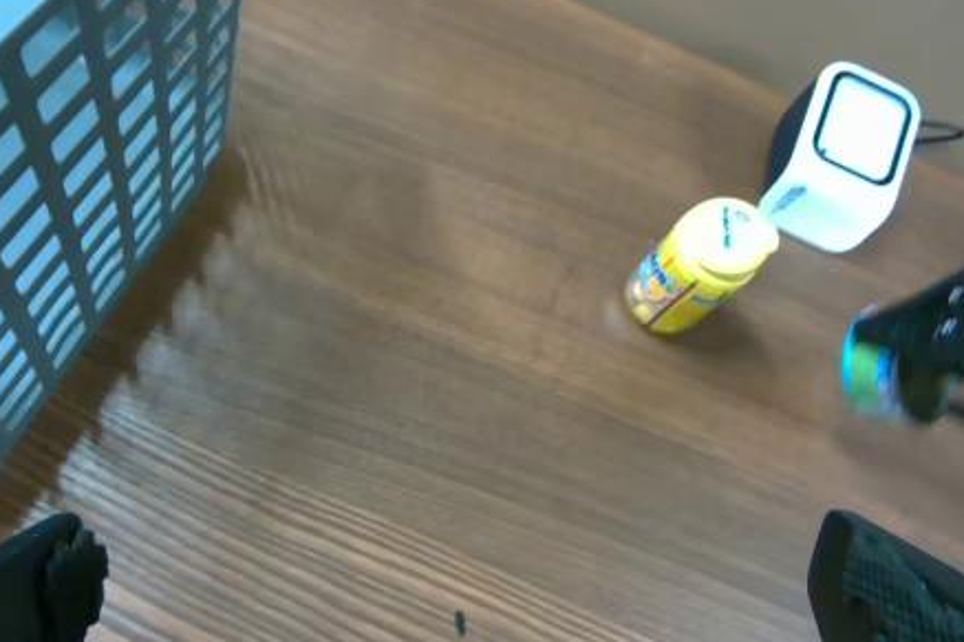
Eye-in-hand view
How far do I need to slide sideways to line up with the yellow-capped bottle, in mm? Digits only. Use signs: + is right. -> 149
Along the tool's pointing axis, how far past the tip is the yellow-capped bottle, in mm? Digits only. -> 326
